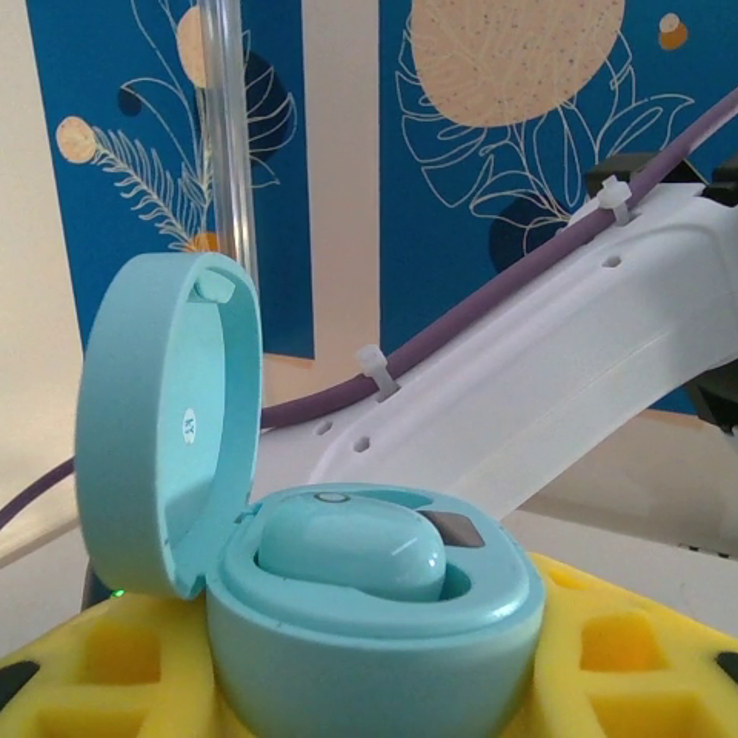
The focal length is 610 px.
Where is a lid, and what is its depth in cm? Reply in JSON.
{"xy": [200, 415], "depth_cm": 8.7}
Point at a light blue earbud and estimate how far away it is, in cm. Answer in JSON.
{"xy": [363, 545], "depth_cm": 6.4}
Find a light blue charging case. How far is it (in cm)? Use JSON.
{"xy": [315, 660], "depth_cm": 5.4}
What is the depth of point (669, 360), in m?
0.182
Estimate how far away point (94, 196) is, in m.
0.706
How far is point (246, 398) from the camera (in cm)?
10.0
